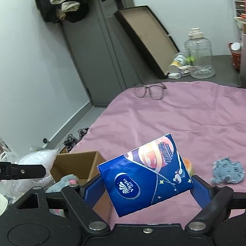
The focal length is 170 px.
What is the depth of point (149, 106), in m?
0.556
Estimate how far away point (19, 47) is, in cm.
91.2
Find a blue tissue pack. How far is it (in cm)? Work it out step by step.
Position in the image: (142, 177)
Edges: (107, 193), (182, 160)
Size in pixels = sqrt((182 - 107)^2 + (193 - 160)^2) = 82 px
True size: about 6.4 cm
Depth = focal length * true size / size in pixels = 170 * 6.4 / 82 = 13.3 cm
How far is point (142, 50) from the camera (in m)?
0.735
